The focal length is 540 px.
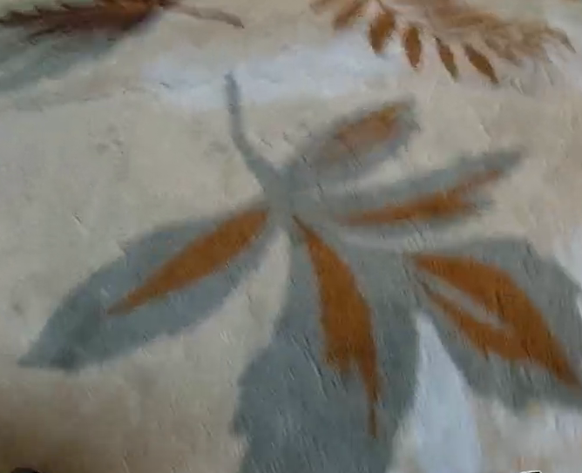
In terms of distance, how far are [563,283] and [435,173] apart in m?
0.055

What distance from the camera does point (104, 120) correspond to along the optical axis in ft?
0.582

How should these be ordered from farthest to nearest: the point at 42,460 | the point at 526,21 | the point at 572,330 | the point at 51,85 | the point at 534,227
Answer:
the point at 526,21, the point at 51,85, the point at 534,227, the point at 572,330, the point at 42,460

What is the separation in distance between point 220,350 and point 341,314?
32 millimetres

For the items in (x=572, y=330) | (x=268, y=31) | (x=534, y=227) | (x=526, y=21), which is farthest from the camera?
(x=526, y=21)

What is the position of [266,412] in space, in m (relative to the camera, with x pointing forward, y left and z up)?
(0.113, 0.005, -0.038)

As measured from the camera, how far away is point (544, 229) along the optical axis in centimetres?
16.4

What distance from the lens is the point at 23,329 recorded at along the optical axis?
0.120 meters

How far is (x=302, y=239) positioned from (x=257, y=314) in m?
0.028

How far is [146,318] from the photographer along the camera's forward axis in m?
0.126

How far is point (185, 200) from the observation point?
15.4cm

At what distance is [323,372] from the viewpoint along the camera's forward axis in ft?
0.397

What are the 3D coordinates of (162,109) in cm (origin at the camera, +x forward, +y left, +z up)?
(18.4, 4.5, 4.6)

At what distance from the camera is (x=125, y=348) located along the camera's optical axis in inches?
4.74

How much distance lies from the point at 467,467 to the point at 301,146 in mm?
112

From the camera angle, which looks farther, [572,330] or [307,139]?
[307,139]

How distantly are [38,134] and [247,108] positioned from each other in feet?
0.243

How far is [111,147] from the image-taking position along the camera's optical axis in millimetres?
168

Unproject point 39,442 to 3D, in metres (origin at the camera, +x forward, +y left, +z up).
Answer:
(0.102, 0.056, -0.044)

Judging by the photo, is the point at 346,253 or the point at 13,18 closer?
the point at 346,253

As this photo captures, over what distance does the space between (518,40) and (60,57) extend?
22.9 cm

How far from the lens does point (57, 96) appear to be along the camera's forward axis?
0.187 metres

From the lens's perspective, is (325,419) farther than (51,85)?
No
